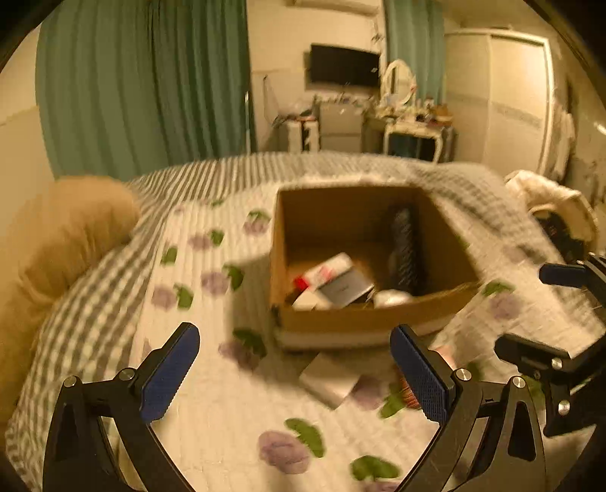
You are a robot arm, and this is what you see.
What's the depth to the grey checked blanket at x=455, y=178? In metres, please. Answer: It's about 0.402 metres away.
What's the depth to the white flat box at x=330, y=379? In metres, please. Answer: It's about 0.217 metres away.
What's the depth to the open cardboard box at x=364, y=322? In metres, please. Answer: It's about 0.198 metres away.
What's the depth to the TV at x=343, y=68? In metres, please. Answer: It's about 1.678 metres away.
